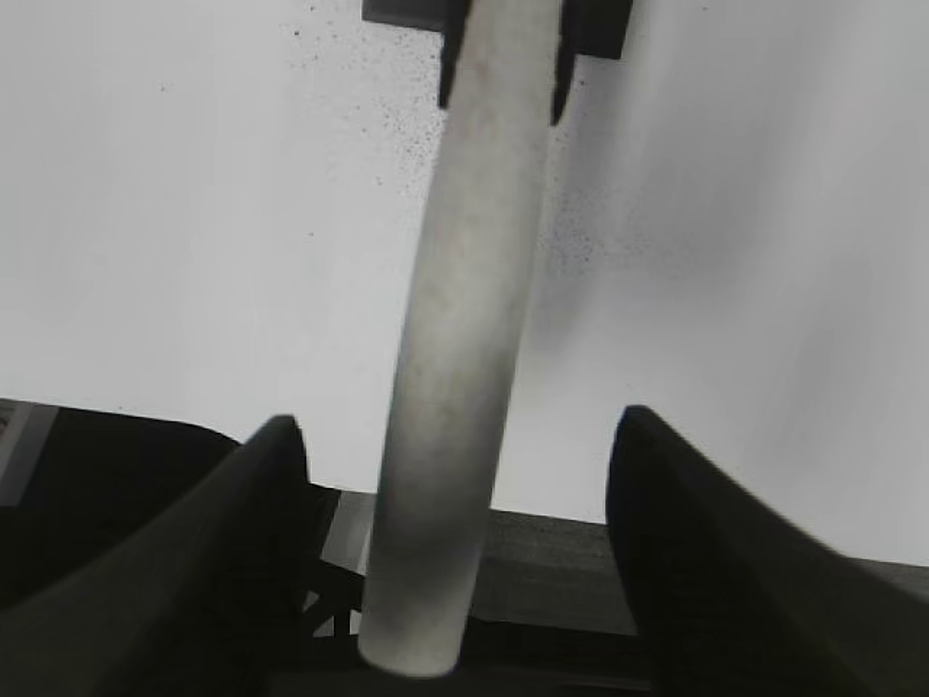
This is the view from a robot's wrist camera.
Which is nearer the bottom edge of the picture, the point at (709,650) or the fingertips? the point at (709,650)
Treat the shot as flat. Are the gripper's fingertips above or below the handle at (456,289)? below
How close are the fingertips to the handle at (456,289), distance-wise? 1.5 inches
